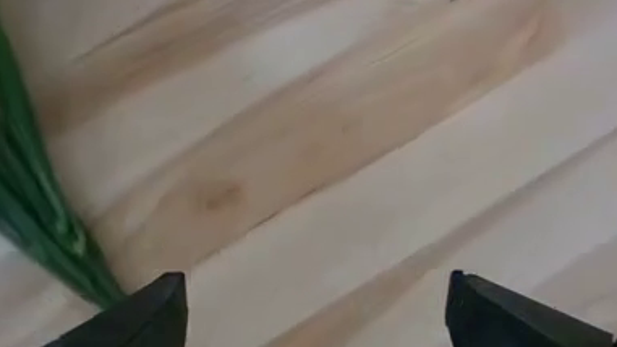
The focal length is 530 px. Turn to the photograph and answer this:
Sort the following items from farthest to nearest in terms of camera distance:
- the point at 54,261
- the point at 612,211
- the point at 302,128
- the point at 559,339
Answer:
1. the point at 612,211
2. the point at 302,128
3. the point at 54,261
4. the point at 559,339

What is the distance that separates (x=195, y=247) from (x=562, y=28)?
166 millimetres

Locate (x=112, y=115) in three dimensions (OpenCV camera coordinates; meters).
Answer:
(-0.069, -0.020, 0.180)

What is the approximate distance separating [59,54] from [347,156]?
109 mm

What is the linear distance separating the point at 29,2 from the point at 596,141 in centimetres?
22.5

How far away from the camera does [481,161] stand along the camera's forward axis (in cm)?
21.9

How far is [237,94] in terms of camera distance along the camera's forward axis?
0.621 feet

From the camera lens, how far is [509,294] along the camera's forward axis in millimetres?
96

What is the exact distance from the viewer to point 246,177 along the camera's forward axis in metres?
0.197

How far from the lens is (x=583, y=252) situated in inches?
9.57

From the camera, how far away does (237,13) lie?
0.600ft

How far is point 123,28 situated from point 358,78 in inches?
3.35

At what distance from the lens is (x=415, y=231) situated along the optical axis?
0.722ft

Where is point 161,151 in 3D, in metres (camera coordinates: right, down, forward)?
(-0.054, -0.008, 0.187)

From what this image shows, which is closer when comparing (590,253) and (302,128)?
(302,128)

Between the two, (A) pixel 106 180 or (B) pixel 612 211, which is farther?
(B) pixel 612 211

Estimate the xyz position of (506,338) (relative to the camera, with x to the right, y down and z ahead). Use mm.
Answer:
(32, 27, 85)

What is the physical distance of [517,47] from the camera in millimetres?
211

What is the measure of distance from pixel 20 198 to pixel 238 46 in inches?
3.54

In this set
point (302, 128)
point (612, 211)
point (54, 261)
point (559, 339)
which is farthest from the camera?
point (612, 211)

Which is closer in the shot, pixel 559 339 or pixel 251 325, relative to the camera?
pixel 559 339

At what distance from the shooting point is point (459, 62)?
8.14 inches
